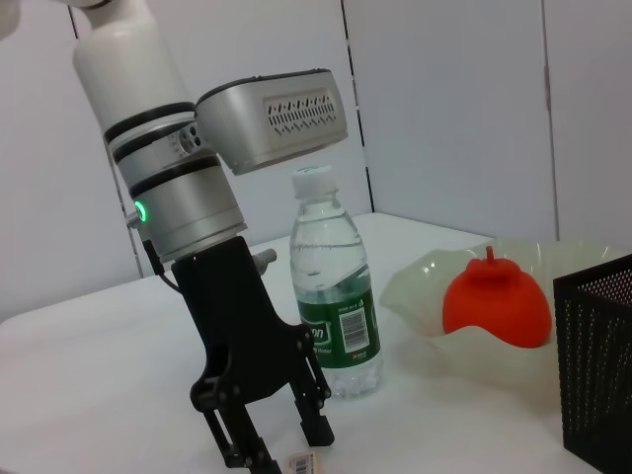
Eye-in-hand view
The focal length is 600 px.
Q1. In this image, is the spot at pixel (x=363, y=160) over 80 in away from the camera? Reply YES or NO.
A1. NO

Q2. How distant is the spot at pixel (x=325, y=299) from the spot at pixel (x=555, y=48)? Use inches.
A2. They're about 15.0 in apart.

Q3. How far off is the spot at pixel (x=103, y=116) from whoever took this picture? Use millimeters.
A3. 327 mm or so.

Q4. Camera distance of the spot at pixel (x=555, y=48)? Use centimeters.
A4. Estimated at 61.8 cm.

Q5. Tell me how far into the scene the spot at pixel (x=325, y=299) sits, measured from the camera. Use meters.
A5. The spot at pixel (x=325, y=299) sits about 0.437 m away.

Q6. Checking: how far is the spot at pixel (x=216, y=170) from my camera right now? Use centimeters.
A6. The spot at pixel (x=216, y=170) sits about 34.5 cm away.

